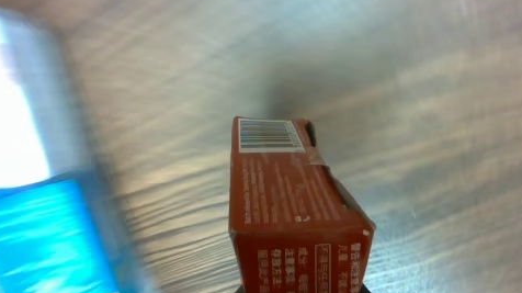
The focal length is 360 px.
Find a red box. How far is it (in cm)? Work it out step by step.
Location: (299, 225)
Opposite edges: (234, 242), (370, 242)
Size in pixels = 370 - 234 = 136 px
Actual size ≈ 2.6 cm
Distance = focal length * actual size / size in pixels = 360 * 2.6 / 136 = 6.9 cm
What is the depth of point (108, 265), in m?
0.20
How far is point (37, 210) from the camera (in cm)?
18.3
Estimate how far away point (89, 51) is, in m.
0.20
